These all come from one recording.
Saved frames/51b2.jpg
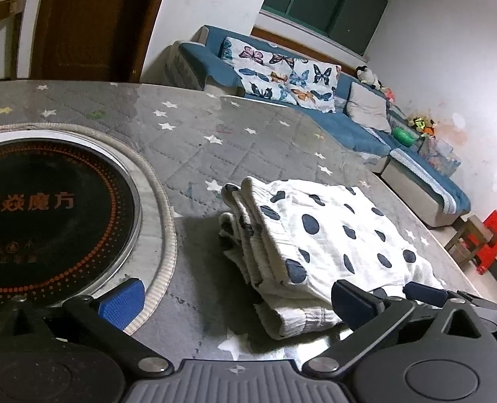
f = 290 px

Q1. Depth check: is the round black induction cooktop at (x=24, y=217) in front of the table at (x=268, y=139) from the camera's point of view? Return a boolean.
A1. True

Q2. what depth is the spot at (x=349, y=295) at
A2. 11.8 centimeters

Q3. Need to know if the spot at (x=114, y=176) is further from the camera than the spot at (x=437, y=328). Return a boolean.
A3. True

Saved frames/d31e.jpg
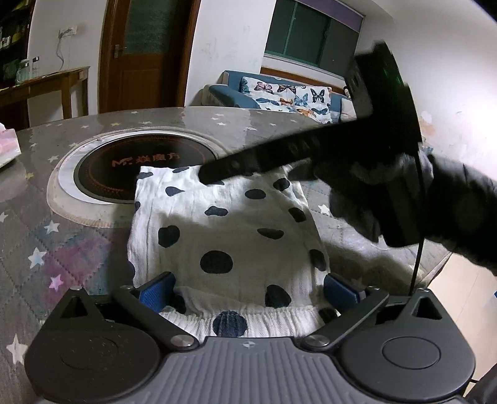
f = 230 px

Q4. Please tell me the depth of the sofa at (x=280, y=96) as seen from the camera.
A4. 212.3 centimeters

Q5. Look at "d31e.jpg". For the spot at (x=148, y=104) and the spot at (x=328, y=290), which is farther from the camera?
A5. The spot at (x=148, y=104)

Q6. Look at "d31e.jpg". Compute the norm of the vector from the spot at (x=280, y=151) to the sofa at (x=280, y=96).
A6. 234.2 centimeters

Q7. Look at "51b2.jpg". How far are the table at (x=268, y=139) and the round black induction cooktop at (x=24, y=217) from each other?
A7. 39.2 centimeters

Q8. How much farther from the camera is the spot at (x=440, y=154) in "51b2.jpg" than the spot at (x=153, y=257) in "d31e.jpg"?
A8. 230.4 centimeters

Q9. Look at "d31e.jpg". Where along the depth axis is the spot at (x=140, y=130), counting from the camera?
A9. 41.4 centimeters

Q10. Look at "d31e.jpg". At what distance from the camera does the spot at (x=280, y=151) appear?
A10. 13.1 centimeters

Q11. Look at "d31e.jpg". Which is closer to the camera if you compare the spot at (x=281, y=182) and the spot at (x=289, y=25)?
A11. The spot at (x=281, y=182)

